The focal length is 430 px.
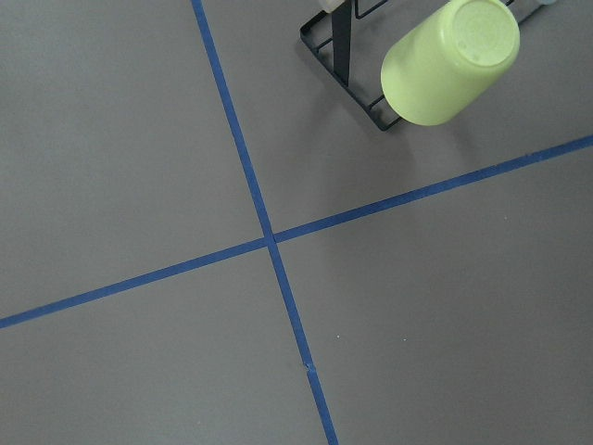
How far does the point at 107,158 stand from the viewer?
0.453 meters

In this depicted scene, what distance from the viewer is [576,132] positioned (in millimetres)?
412

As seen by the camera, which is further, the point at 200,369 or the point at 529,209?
the point at 200,369

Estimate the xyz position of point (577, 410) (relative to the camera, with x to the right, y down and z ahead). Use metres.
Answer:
(0.268, 0.177, 0.409)

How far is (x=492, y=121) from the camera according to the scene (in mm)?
419

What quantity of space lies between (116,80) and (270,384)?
0.354 metres

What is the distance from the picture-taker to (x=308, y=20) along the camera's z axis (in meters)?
0.434

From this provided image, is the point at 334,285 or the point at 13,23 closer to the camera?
the point at 334,285

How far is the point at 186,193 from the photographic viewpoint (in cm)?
44.5

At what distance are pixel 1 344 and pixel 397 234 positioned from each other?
0.436 metres

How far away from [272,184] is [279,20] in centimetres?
16.6

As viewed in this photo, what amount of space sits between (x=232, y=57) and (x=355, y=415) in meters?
0.382

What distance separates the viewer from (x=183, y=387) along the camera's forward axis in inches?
17.43

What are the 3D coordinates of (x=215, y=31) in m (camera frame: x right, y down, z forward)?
(-0.084, -0.200, 0.444)

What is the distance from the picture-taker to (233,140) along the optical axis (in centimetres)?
44.1

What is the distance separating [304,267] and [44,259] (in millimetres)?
278

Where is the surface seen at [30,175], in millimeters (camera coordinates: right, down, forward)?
(-286, -53, 461)

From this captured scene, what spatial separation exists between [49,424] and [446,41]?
517 millimetres

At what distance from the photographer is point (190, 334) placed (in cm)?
44.3

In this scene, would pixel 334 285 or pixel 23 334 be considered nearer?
pixel 334 285

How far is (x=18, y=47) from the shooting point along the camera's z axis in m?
0.464
